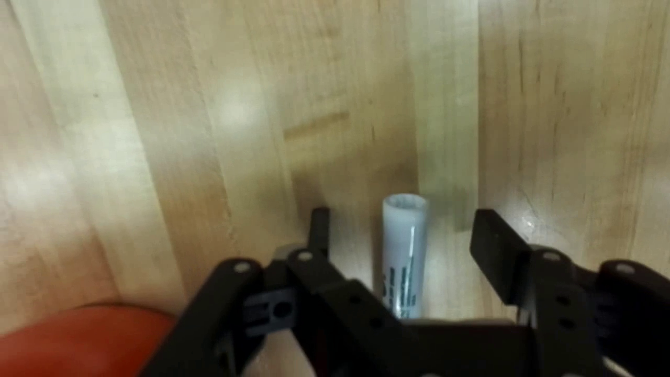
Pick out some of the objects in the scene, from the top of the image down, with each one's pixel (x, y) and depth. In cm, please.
- white marker: [405, 215]; 14.9 cm
- red plastic object: [111, 341]; 13.3 cm

